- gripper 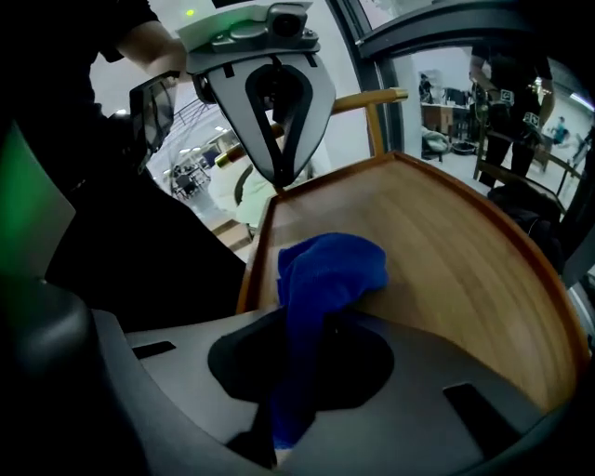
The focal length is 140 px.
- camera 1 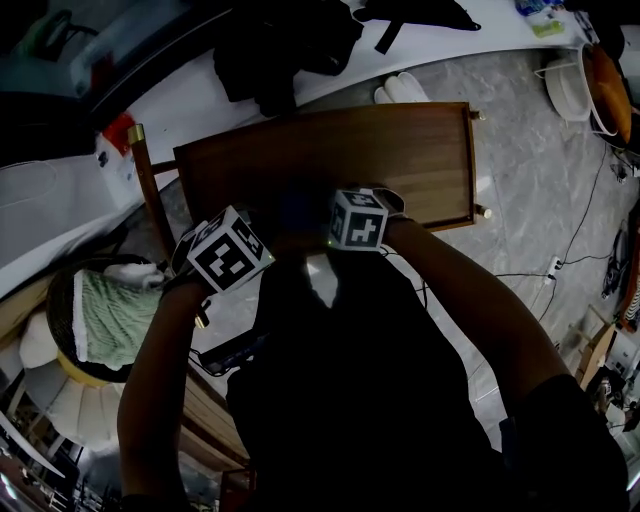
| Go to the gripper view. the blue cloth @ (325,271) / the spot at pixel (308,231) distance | 9.7 centimetres |
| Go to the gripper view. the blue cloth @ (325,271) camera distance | 10.1 centimetres |
